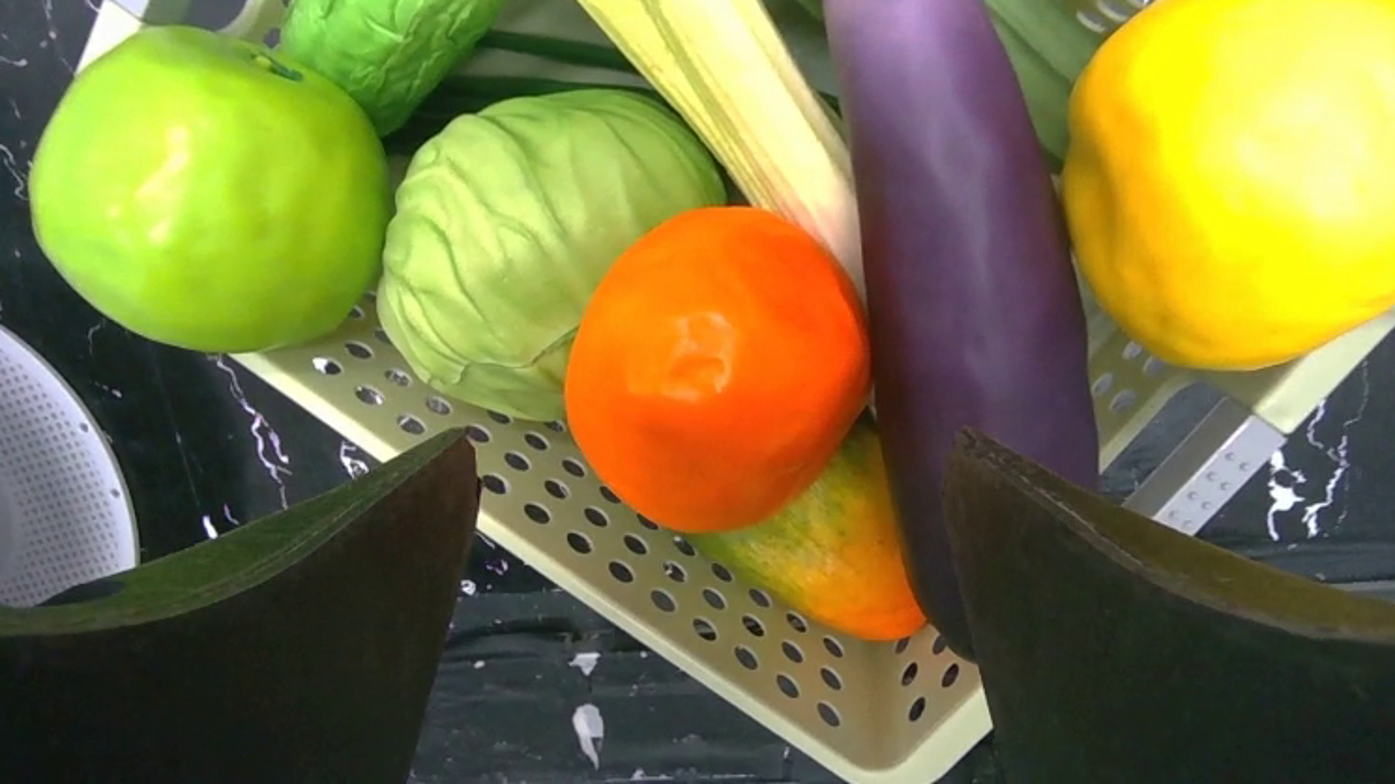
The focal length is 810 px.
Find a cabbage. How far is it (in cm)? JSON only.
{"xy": [523, 240], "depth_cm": 18.2}
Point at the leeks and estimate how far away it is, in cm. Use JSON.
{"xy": [710, 55], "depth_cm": 18.2}
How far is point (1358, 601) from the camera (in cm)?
7.5
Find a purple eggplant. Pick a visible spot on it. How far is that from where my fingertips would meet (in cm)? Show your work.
Where the fingertips would meet: at (708, 447), depth ≈ 14.9 cm
Purple eggplant: at (954, 240), depth ≈ 16.5 cm
Forward = object depth - fingertip depth = 16.5 - 14.9 = 1.6 cm
Right of the fingertips ≈ 5.0 cm
Down from the fingertips ≈ -4.0 cm
Straight-line distance = √(forward² + right² + down²) = √(1.6² + 5.0² + (-4.0)²) = 6.6 cm
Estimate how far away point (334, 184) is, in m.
0.194
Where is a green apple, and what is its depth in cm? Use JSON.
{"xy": [205, 195], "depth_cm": 17.4}
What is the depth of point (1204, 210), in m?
0.132
